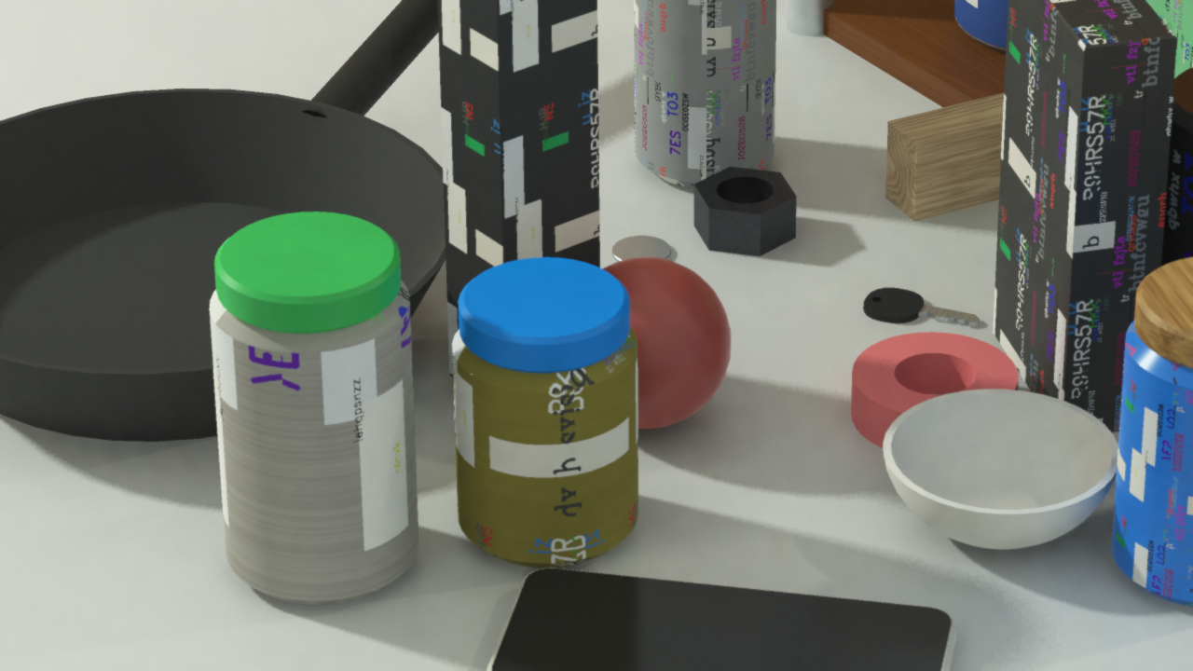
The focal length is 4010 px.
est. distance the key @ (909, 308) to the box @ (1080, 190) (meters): 0.16
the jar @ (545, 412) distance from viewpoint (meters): 1.44
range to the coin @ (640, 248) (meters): 1.69
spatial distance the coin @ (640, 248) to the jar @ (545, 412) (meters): 0.26
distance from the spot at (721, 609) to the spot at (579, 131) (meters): 0.21
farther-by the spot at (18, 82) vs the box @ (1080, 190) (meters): 0.33
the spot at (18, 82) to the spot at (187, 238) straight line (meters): 0.18
